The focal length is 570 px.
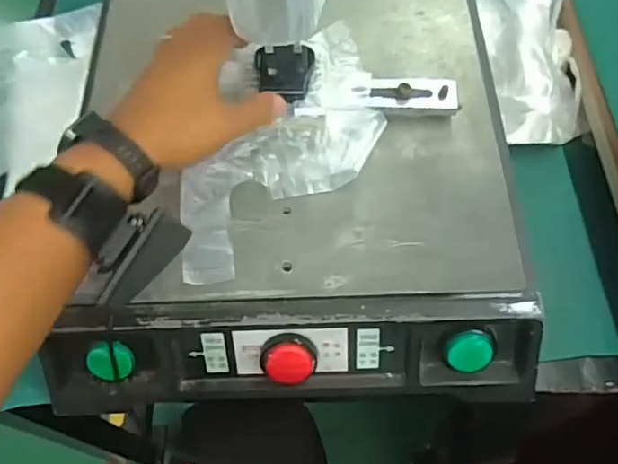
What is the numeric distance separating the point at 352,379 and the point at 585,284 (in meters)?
0.234

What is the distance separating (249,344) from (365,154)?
17.7 centimetres

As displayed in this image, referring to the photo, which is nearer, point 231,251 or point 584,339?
point 231,251

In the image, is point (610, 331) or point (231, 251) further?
point (610, 331)

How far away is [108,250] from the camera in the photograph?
1.141 ft

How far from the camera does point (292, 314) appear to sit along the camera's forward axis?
0.421m

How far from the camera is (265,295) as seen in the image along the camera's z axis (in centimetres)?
42.5

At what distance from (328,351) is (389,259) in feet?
0.286

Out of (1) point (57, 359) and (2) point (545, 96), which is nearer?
(1) point (57, 359)

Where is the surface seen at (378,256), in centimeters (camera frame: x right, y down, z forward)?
(5.4, 1.9, 43.4)

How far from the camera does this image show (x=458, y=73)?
514 mm

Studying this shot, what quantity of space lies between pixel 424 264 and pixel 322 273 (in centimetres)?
7.9

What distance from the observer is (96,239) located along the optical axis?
0.338 metres

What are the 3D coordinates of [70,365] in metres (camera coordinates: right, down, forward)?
(-0.190, 0.107, 0.448)

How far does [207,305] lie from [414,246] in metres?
0.164

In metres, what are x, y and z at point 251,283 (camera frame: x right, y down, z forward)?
(-0.043, 0.039, 0.426)

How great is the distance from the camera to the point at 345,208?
45.5 cm

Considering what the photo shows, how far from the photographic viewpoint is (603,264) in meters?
0.513

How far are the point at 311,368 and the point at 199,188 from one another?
0.546 feet

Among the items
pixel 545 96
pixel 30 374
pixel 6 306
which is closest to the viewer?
pixel 6 306

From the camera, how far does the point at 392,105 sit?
0.471m

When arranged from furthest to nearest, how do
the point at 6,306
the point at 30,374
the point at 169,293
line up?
the point at 30,374 → the point at 169,293 → the point at 6,306

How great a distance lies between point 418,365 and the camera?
1.455 ft
